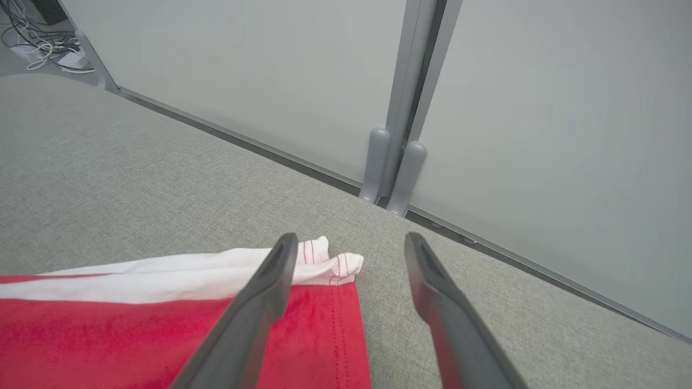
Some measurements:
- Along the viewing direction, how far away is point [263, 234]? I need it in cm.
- Approx. 20.7 centimeters.
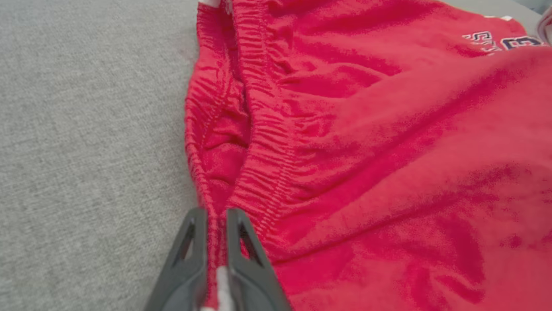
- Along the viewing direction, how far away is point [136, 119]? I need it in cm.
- Approx. 14.1 centimeters.
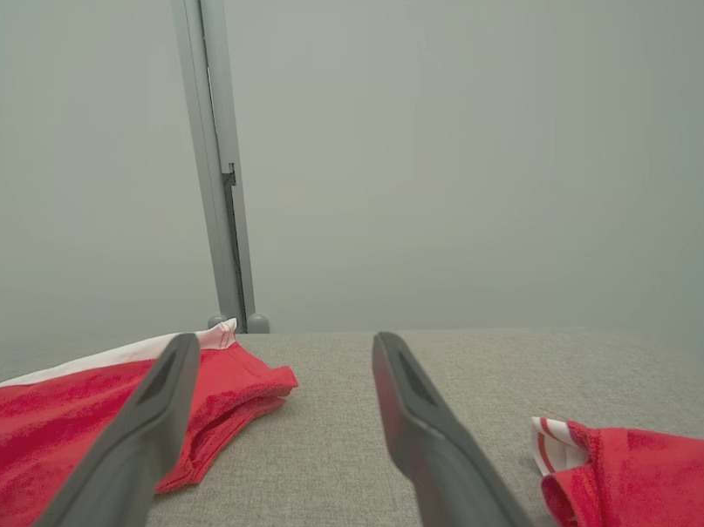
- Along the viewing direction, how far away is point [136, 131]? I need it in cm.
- Approx. 64.3 centimeters.
